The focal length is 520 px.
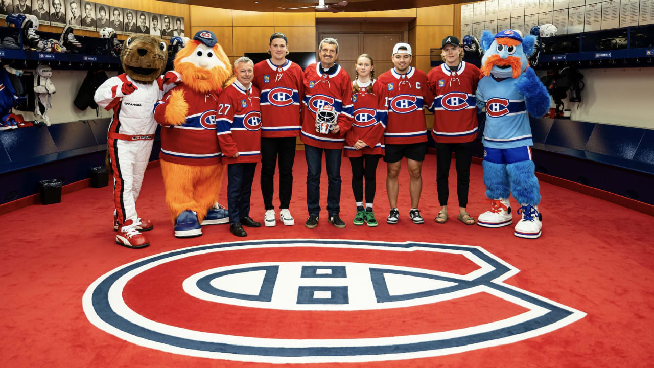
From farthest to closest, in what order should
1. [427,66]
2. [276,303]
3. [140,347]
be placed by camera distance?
[427,66] > [276,303] > [140,347]

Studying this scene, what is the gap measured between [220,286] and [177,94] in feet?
4.94

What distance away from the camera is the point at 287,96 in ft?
12.9

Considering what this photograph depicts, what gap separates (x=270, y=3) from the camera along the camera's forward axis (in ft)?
26.3

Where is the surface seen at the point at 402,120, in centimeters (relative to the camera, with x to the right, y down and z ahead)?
(59, -49, 405)

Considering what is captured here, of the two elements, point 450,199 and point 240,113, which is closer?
point 240,113

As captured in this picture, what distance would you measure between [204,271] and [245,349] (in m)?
1.03

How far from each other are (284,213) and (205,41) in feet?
4.79

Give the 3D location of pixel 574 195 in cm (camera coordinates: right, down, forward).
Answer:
(259, 12, 542)

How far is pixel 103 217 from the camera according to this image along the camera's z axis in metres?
4.58

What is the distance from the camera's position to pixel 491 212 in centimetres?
421

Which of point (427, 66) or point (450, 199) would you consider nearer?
point (450, 199)

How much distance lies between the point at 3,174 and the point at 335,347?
3.88 metres

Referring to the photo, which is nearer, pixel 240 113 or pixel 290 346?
pixel 290 346

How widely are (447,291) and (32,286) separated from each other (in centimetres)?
234

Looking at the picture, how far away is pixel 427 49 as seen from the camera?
9.54 meters

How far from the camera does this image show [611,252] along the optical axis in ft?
11.7

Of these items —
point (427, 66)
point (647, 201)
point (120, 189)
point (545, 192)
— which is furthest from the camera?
point (427, 66)

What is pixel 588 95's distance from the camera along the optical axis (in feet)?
21.4

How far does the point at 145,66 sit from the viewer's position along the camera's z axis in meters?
3.62

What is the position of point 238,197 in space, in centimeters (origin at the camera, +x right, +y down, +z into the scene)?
(-68, 10, 401)

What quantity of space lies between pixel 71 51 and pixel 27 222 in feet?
8.92

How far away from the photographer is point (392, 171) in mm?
4207
